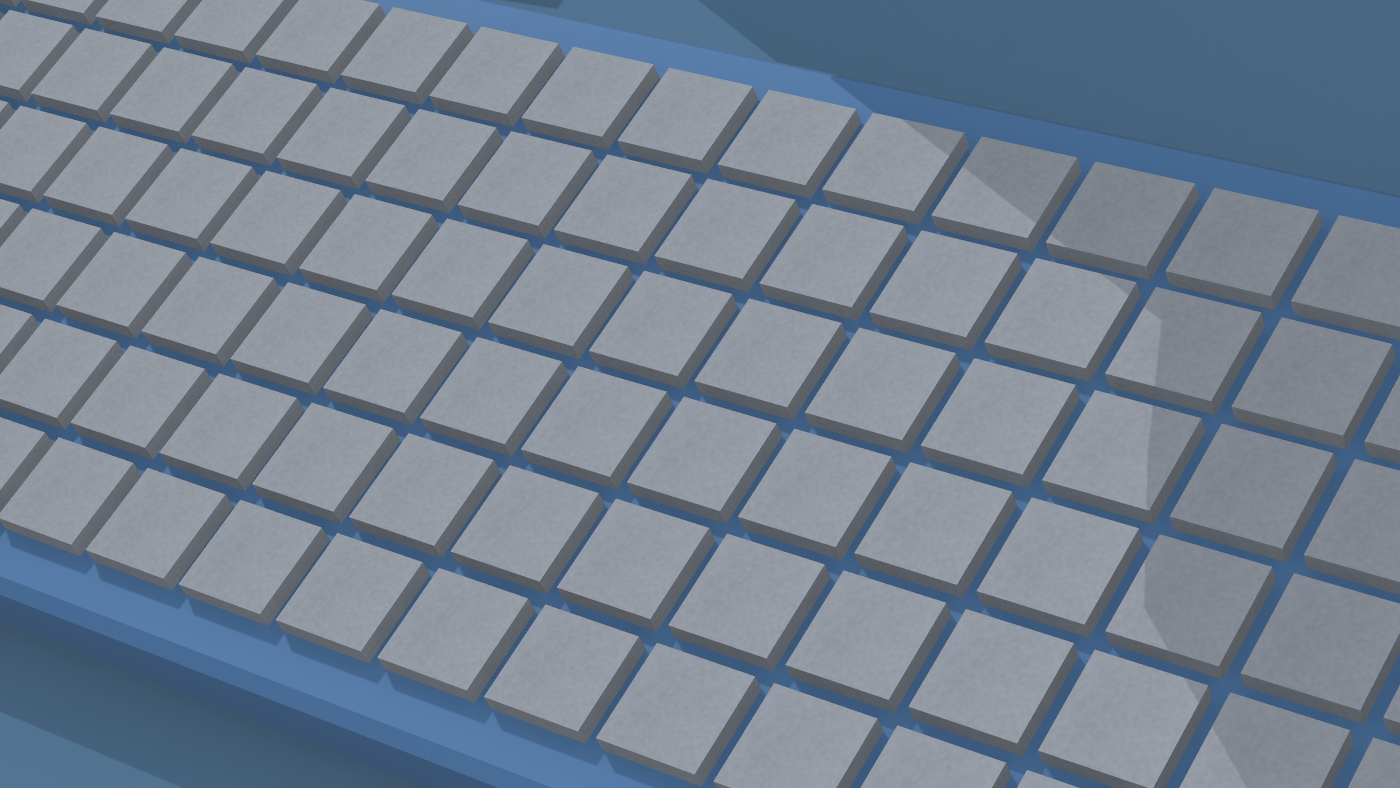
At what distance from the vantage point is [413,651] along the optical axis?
425 millimetres

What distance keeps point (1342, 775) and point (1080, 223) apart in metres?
0.10

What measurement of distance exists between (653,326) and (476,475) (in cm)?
3.4

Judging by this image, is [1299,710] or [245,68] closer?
[1299,710]

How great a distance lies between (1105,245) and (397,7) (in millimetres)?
145

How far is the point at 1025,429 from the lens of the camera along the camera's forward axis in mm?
417

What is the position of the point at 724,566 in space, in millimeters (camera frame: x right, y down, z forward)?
(3, 23, 417)

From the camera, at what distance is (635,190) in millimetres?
469

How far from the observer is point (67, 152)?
518 millimetres

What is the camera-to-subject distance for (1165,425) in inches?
16.14

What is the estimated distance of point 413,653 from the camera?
42.4 cm

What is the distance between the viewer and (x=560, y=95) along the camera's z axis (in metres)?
0.49

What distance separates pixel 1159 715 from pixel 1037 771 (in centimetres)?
1.7

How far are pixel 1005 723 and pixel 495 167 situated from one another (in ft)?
0.46

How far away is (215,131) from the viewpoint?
0.51m

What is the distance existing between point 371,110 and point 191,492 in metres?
0.08

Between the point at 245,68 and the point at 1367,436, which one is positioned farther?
the point at 245,68

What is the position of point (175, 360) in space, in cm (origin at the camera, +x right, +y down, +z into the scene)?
(-8.1, -0.5, 47.6)

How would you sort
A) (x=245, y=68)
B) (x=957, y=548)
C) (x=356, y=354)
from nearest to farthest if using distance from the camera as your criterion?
1. (x=957, y=548)
2. (x=356, y=354)
3. (x=245, y=68)

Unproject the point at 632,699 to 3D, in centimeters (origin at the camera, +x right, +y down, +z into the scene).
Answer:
(-0.9, 4.1, 40.8)

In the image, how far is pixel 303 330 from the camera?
0.47 meters

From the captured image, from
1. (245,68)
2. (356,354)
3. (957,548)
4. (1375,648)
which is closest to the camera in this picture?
(1375,648)
